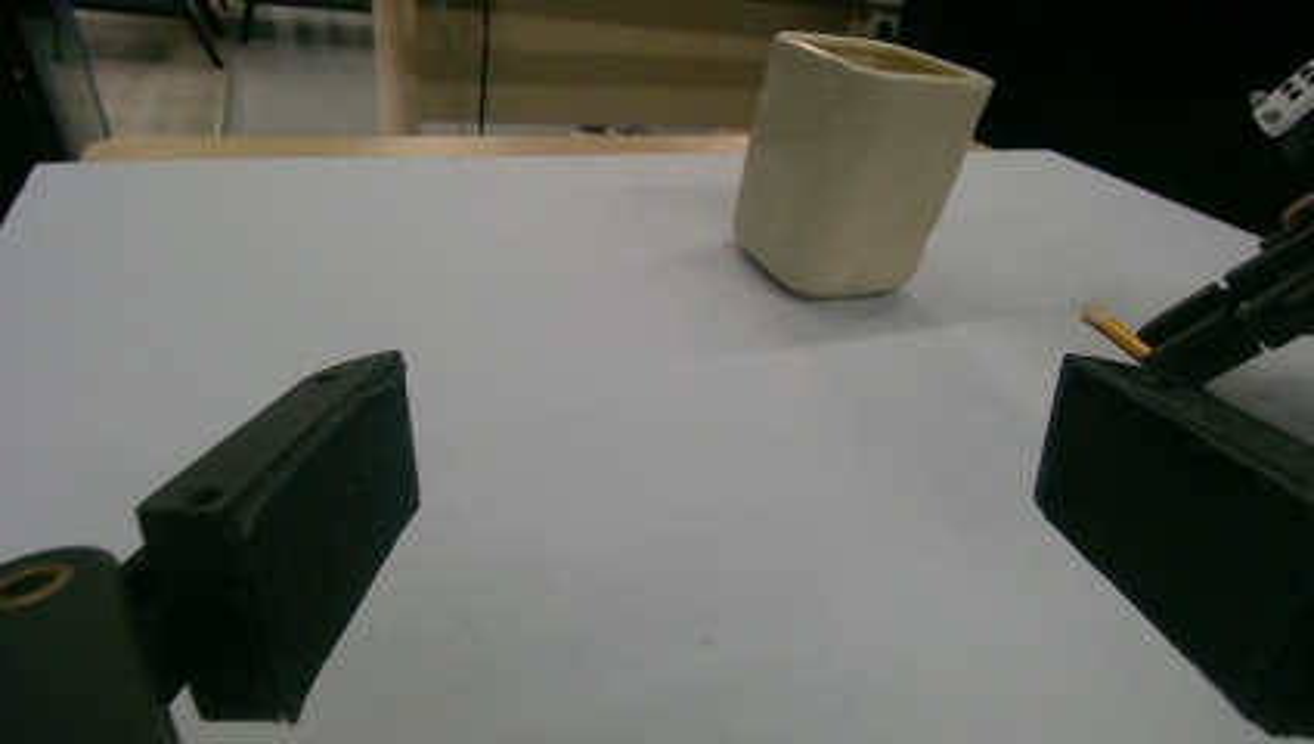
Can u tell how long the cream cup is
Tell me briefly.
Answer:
Approximately 13.9 cm.
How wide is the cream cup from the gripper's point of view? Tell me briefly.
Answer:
9.7 cm wide.
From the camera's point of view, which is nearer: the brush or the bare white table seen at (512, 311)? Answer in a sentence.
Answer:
The bare white table is closer to the camera.
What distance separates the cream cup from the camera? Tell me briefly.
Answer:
About 28.7 cm.
